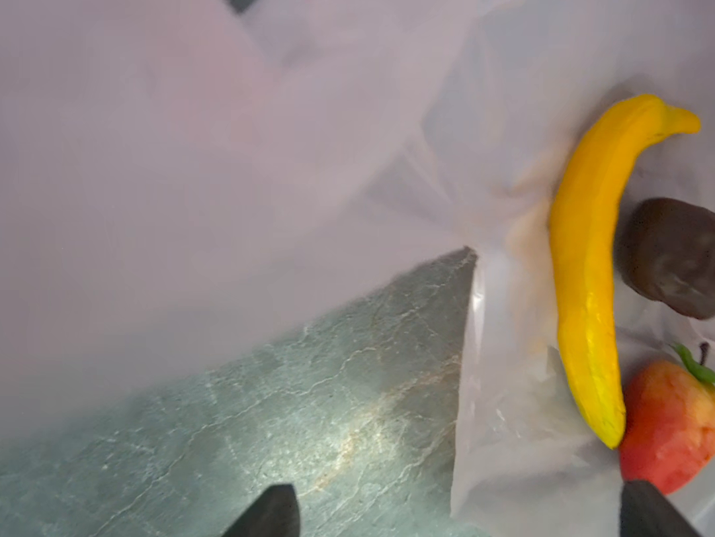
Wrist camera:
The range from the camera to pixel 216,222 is 21.0 centimetres.
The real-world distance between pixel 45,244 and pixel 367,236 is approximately 12.7 centimetres.
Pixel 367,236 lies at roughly 21.8 centimetres from the camera.
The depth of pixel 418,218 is 21.8 centimetres.
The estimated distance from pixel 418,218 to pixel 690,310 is 14.6 centimetres.
